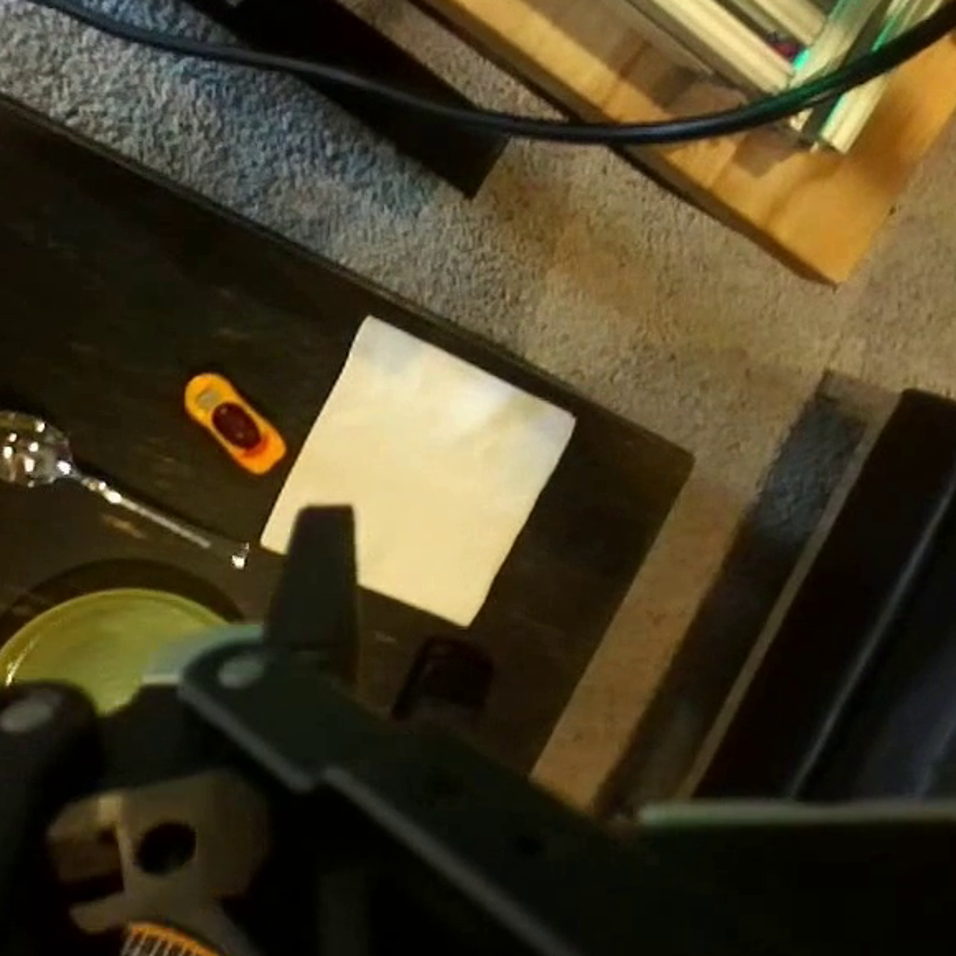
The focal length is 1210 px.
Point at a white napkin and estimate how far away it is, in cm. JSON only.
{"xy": [437, 444], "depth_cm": 80.8}
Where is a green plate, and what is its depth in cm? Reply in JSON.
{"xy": [93, 642], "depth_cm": 77.5}
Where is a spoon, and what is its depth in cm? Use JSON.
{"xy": [20, 447], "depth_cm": 74.3}
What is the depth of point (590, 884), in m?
0.081
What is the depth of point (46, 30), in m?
1.106
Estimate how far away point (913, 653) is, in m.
1.097
